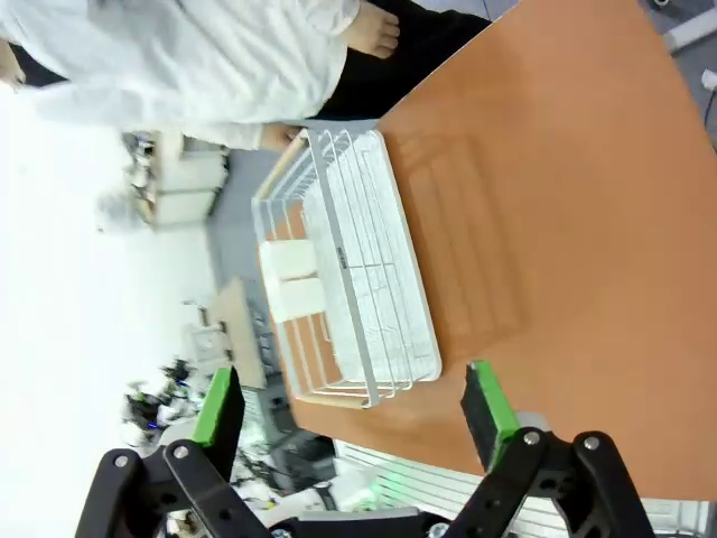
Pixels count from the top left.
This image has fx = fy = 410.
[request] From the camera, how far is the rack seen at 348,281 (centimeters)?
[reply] That's 55.3 centimeters.
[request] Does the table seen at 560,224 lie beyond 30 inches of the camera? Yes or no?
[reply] no
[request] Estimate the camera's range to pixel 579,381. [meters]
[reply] That's 0.411 meters.
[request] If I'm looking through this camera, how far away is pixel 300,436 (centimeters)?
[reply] Close to 218.8 centimeters.
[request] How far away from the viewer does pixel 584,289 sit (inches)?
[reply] 15.7 inches from the camera.
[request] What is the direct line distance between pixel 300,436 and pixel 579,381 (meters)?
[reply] About 2.033 meters apart.
